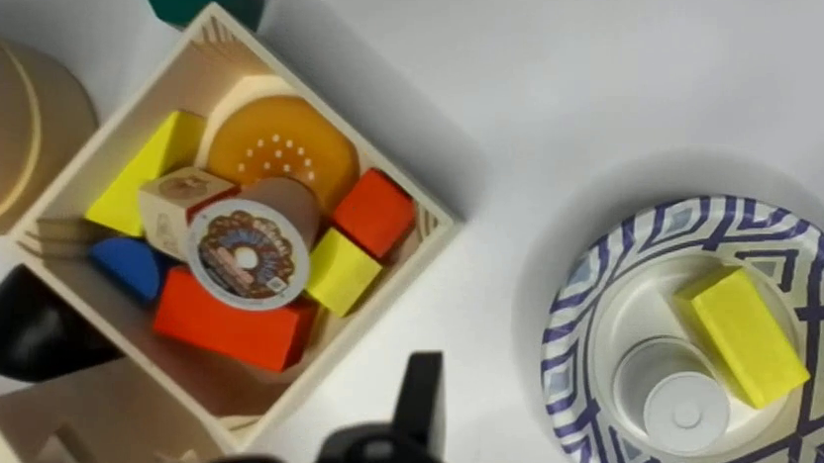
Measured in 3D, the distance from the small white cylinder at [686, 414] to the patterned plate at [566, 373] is 5.4 centimetres.
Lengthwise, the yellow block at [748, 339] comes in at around 6.2 centimetres.
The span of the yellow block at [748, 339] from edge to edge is 3.3 centimetres.
